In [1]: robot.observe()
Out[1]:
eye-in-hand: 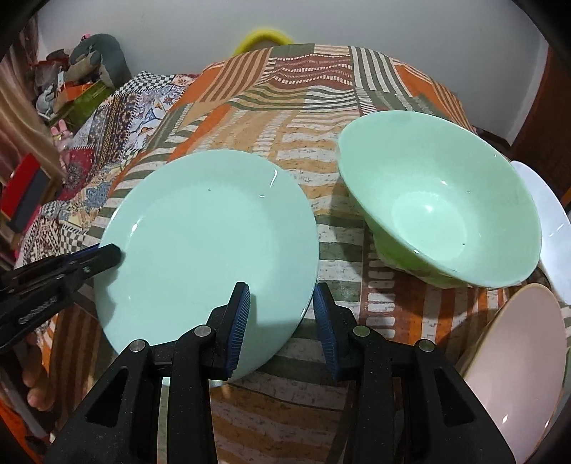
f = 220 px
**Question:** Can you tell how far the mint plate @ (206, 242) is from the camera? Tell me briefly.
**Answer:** The depth is 15.1 cm.

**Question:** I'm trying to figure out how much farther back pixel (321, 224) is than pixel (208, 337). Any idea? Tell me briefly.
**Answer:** My estimate is 7.3 cm.

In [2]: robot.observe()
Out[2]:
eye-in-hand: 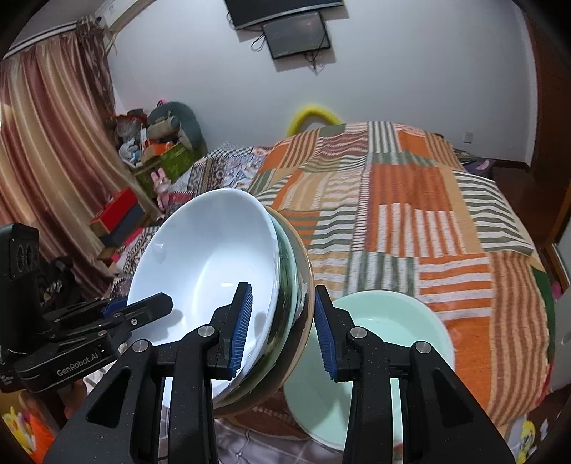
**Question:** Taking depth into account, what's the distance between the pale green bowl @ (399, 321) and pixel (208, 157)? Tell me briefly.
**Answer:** Straight line: 105.0 cm.

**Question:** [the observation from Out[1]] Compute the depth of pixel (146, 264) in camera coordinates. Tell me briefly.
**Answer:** Looks like 15.1 cm.

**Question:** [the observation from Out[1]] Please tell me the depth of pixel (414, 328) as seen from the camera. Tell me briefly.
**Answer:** It's roughly 10.1 cm from the lens.

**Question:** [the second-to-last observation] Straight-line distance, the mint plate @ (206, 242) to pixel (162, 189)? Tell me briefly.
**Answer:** My estimate is 7.5 cm.

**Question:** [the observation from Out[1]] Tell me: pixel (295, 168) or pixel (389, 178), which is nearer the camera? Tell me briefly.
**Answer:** Pixel (389, 178), it seems.

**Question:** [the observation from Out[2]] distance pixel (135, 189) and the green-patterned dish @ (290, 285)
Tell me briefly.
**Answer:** About 184.9 cm, straight-line.

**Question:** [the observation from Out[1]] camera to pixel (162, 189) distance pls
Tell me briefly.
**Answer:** I'd estimate 17.4 cm.

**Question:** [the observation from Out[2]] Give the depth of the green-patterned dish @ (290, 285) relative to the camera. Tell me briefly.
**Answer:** Roughly 10.5 cm.

